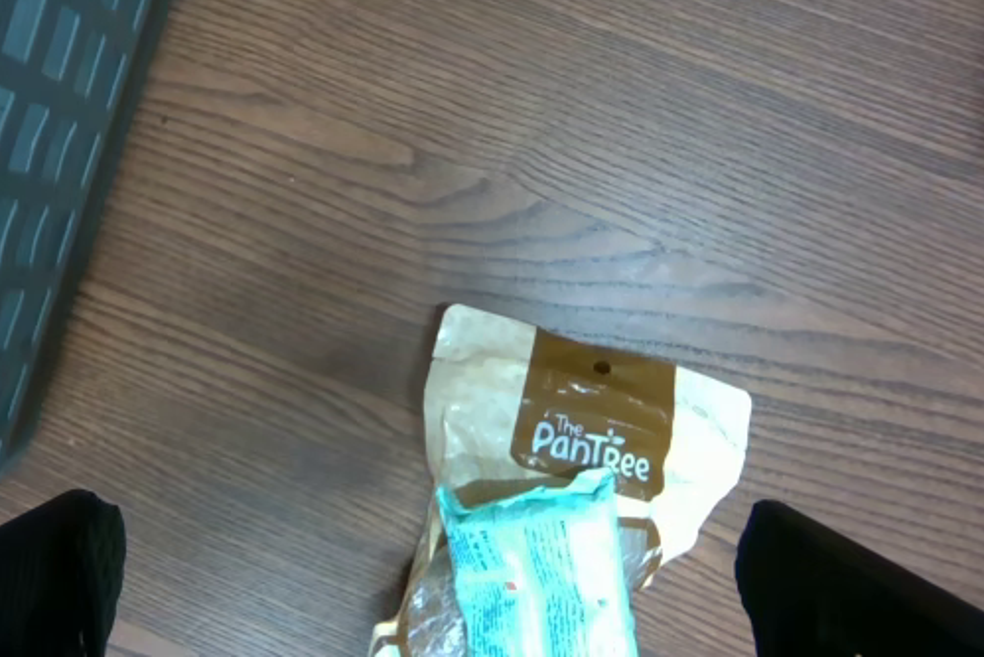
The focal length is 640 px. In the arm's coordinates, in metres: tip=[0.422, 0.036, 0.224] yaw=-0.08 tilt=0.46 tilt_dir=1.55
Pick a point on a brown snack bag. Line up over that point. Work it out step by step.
Brown snack bag: at (549, 407)
Spot straight below the gripper: (431, 376)
Gap right in the image ≈ 0.053 m
Gap up in the image ≈ -0.012 m
Image right, in the arm's axes = (cos(yaw), sin(yaw)) = (cos(-0.08), sin(-0.08)) = (0.997, -0.080)
Image up, in the arm's axes = (-sin(yaw), cos(yaw)) = (0.080, 0.997)
Move = gap right · image right + gap up · image up = 0.053 · (0.997, -0.080) + (-0.012) · (0.080, 0.997) = (0.052, -0.016) m
Target = tip + move = (0.422, 0.036) + (0.052, -0.016) = (0.474, 0.020) m
Length of the move = √(0.052² + (-0.016)²) = 0.054 m
Already lined up (within 0.02 m)? 0.054 ≥ 0.02, so no
